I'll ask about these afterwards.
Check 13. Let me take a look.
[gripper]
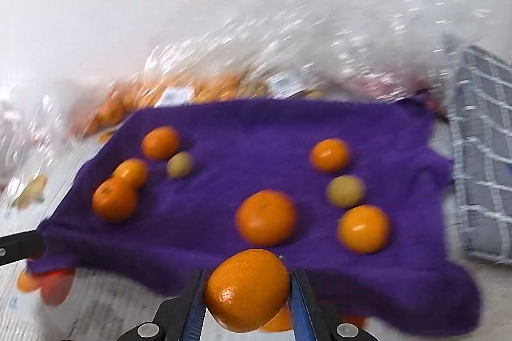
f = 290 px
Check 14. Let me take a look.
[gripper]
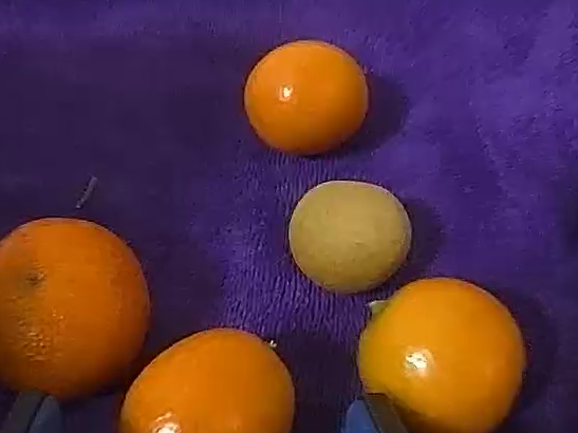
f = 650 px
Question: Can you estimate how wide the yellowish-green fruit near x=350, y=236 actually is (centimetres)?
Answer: around 2.9 centimetres

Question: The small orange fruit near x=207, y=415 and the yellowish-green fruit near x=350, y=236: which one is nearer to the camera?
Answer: the small orange fruit

